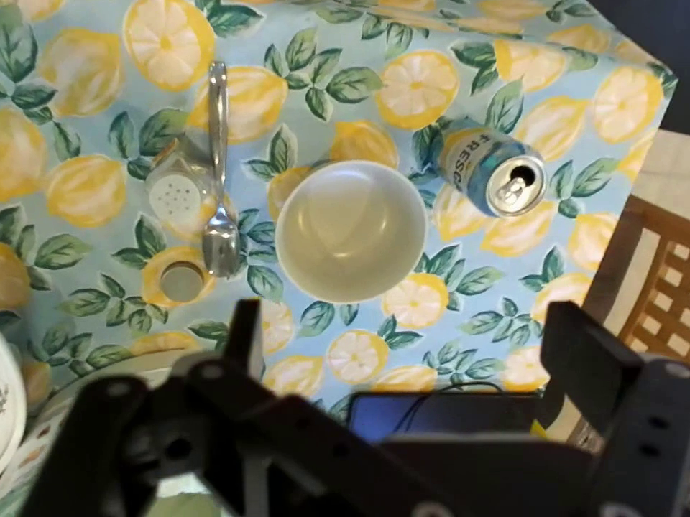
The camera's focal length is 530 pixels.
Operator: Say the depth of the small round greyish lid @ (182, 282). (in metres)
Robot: About 0.535 m
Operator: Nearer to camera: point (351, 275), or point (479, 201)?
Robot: Point (479, 201)
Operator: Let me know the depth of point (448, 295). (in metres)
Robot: About 0.624 m
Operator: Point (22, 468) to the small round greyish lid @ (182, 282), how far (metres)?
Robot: About 0.233 m
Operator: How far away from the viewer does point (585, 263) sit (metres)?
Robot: About 0.645 m
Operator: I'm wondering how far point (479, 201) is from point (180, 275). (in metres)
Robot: About 0.300 m
